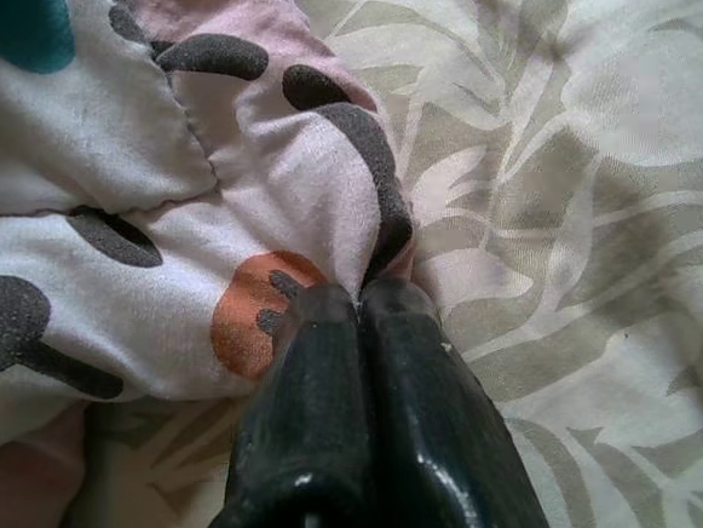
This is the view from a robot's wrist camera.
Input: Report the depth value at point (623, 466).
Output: 9 centimeters, roughly.
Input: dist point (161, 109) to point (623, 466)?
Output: It comes to 11 centimeters.
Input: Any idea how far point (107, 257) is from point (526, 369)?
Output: That's roughly 9 centimeters.
